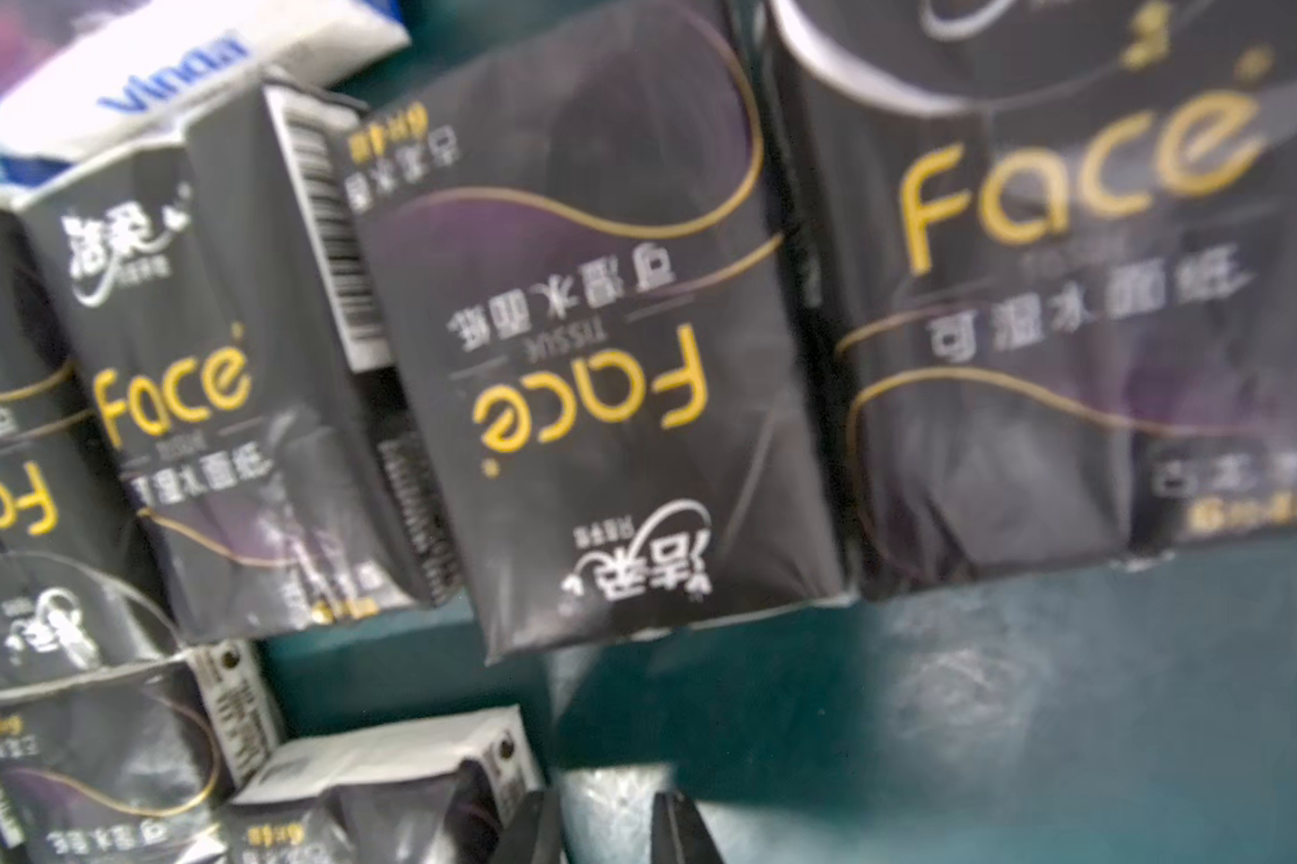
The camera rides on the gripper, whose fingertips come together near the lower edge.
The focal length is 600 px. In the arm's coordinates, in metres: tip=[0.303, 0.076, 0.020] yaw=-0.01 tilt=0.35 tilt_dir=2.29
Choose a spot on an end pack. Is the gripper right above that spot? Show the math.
End pack: at (383, 859)
Spot straight below the gripper: (583, 839)
Gap right in the picture ≈ -0.029 m
Gap up in the picture ≈ 0.000 m
Picture right, in the arm's axes = (cos(yaw), sin(yaw)) = (cos(-0.01), sin(-0.01)) = (1.000, -0.010)
Picture up, in the arm's axes = (-sin(yaw), cos(yaw)) = (0.010, 1.000)
Move = gap right × picture right + gap up × picture up = -0.029 × (1.000, -0.010) + 0.000 × (0.010, 1.000) = (-0.029, 0.000) m
Goal = tip + move = (0.303, 0.076) + (-0.029, 0.000) = (0.274, 0.076) m
Distance to move = √((-0.029)² + 0.000²) = 0.029 m
Lined up (within 0.02 m)? 0.029 ≥ 0.02, so no
